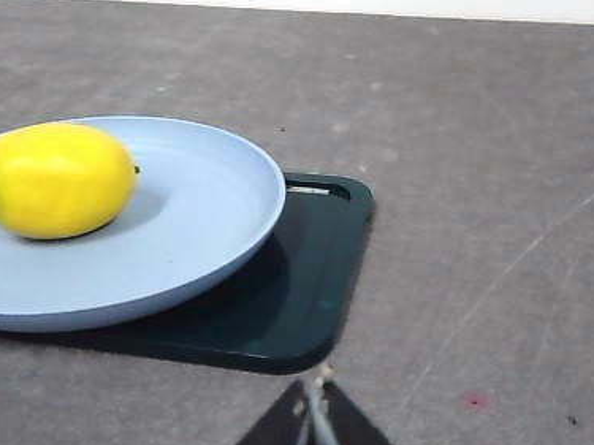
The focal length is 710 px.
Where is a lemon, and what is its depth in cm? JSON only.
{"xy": [48, 179], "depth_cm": 33.3}
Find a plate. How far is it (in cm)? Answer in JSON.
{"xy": [206, 203], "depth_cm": 39.0}
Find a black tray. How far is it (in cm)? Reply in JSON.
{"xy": [273, 319], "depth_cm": 31.8}
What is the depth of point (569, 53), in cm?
62.1
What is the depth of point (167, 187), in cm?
40.6
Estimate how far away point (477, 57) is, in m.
0.61
